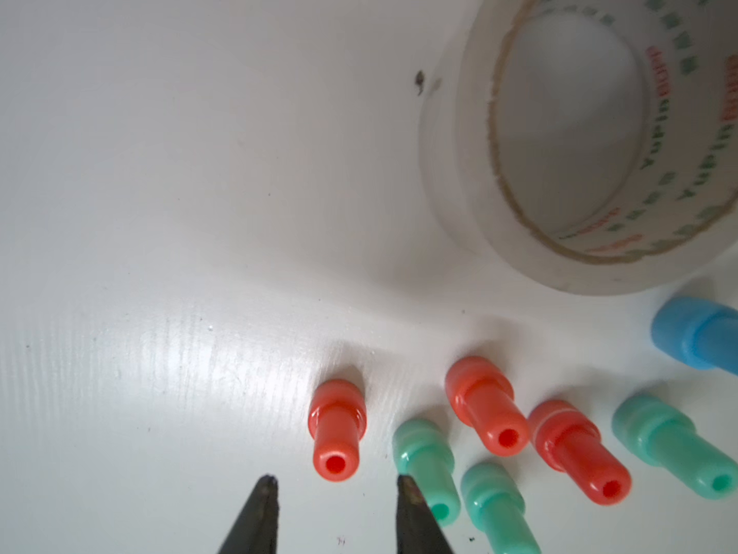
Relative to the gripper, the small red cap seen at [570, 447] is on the right.
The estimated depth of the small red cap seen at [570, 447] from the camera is 14.7 cm.
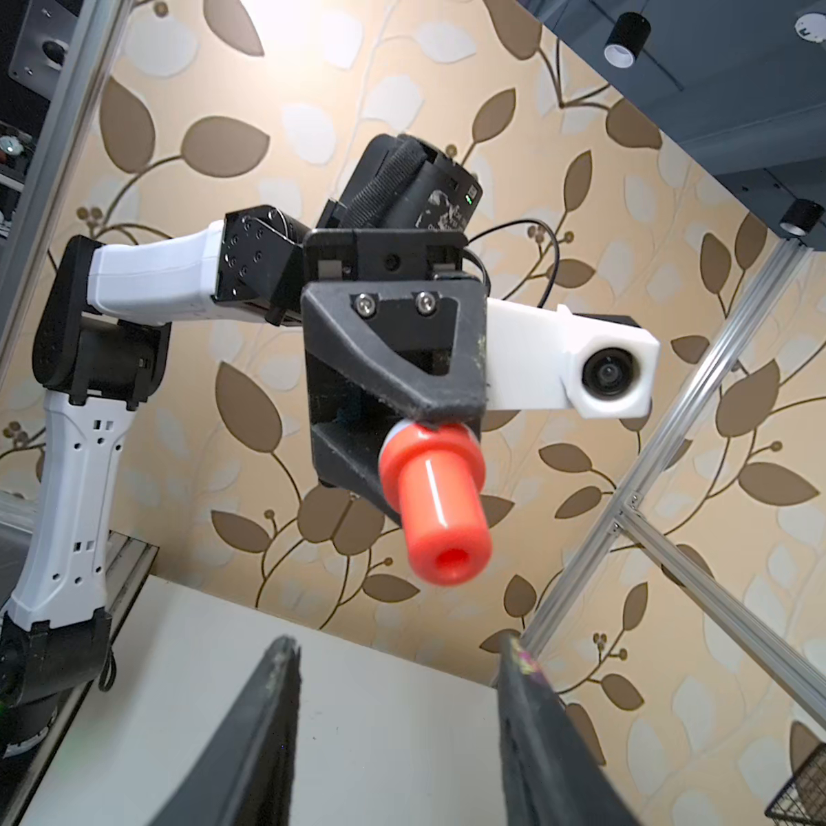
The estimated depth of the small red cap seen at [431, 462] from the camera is 10.6 cm.
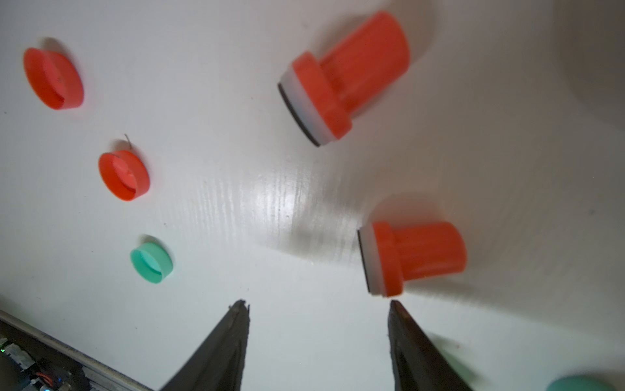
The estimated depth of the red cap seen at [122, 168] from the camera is 12.0 cm.
